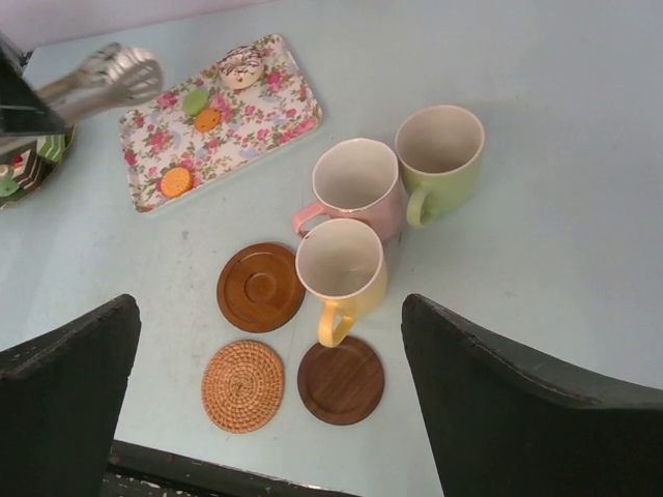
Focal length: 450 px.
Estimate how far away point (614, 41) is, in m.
0.512
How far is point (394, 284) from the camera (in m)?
0.485
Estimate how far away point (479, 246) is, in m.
0.470
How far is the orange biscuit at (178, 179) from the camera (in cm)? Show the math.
Actual size ≈ 4.8 cm
Opposite edges: (161, 190), (189, 173)
Size in pixels = sqrt((189 - 161)^2 + (190 - 173)^2) = 33 px
Depth = focal length * actual size / size in pixels = 450 * 4.8 / 33 = 65.5 cm
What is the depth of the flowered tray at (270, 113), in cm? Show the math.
Actual size ≈ 30.0 cm
Opposite edges: (128, 169), (302, 76)
Size in pixels = sqrt((302 - 128)^2 + (169 - 76)^2) = 197 px
Depth = focal length * actual size / size in pixels = 450 * 30.0 / 197 = 68.5 cm
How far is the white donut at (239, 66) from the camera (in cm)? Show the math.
Actual size ≈ 6.8 cm
Opposite edges: (220, 78), (261, 57)
Size in pixels = sqrt((261 - 220)^2 + (78 - 57)^2) = 46 px
Depth = focal length * actual size / size in pixels = 450 * 6.8 / 46 = 66.5 cm
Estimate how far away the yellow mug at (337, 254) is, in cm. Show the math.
Actual size ≈ 9.6 cm
Opposite edges: (327, 220), (358, 317)
Size in pixels = sqrt((358 - 327)^2 + (317 - 220)^2) = 102 px
Depth = focal length * actual size / size in pixels = 450 * 9.6 / 102 = 42.4 cm
